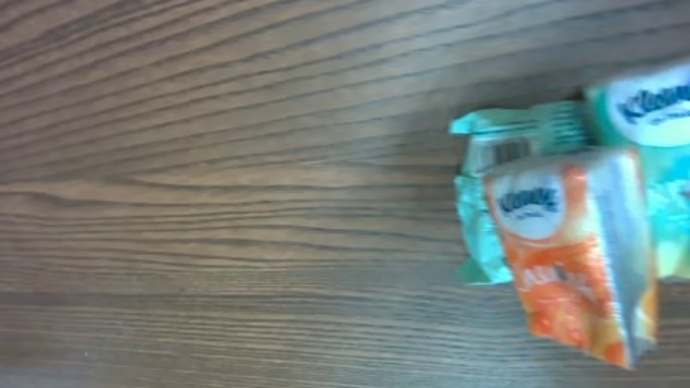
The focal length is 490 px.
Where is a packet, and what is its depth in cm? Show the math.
Pixel: (566, 199)
Edge pixels: (513, 272), (651, 252)
Apparent size = √((651 - 513)² + (272 - 252)²) = 139 px
True size ≈ 4.8 cm
Depth = focal length · true size / apparent size = 490 · 4.8 / 139 = 16.9 cm
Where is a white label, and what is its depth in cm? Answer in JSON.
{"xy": [672, 105], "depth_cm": 14.5}
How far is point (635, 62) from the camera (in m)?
0.196
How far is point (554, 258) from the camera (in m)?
0.169
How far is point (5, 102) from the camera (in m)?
0.273
